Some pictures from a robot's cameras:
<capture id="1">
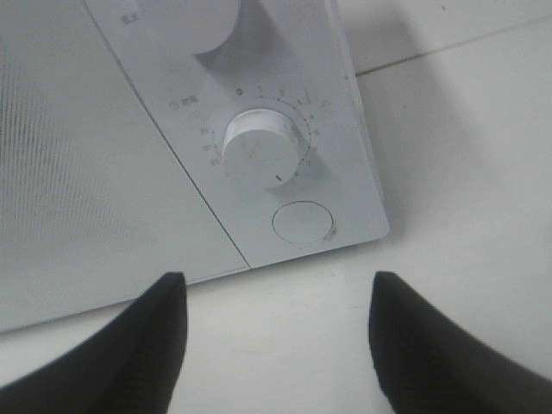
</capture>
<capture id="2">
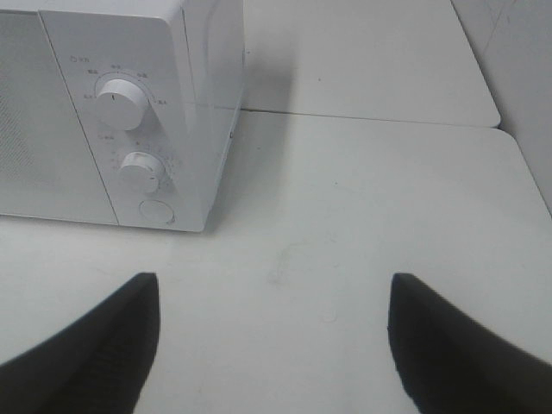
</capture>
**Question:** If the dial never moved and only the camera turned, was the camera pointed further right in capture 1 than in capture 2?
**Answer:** No.

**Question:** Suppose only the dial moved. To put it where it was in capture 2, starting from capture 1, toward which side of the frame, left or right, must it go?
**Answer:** Left.

